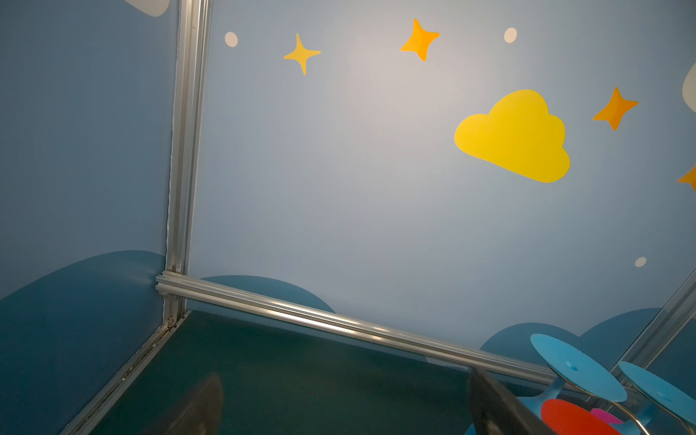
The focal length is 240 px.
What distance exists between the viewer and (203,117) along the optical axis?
434 mm

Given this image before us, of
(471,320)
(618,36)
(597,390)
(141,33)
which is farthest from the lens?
(471,320)

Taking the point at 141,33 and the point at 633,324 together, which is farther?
the point at 633,324

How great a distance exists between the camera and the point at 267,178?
472mm

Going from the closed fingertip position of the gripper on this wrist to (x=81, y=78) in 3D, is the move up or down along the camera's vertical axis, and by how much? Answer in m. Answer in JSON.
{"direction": "up", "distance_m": 0.224}

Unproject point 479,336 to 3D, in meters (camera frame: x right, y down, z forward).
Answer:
(0.354, 0.228, 0.634)

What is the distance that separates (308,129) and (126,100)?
0.851 feet

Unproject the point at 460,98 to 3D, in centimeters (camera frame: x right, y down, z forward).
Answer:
(21.2, -23.9, 43.7)

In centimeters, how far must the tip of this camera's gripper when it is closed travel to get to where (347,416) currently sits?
43.9

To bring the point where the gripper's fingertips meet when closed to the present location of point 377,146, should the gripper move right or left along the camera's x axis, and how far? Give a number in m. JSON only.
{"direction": "right", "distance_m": 0.066}

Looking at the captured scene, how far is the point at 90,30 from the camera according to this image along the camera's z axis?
276 mm

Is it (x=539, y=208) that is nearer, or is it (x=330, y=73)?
(x=330, y=73)

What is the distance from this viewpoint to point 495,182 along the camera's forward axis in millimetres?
494

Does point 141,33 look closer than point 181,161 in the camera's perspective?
Yes

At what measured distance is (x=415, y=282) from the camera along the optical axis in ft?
1.86

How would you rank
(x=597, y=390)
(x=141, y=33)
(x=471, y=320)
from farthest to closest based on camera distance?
(x=471, y=320)
(x=141, y=33)
(x=597, y=390)

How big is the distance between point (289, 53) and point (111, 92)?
253mm

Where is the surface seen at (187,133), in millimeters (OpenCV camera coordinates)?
(-272, -178, 430)

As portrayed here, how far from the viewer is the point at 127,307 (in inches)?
16.32

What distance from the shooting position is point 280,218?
50.0cm

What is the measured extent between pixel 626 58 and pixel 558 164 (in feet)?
0.58

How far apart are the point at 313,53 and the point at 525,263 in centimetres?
59.9

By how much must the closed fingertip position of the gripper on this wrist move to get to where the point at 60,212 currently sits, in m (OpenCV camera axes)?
(-0.331, -0.085, 0.195)

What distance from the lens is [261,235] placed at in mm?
511

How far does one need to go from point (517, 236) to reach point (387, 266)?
0.958 feet

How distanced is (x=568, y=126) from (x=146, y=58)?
2.359ft

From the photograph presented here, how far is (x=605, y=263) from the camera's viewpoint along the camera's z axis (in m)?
0.57
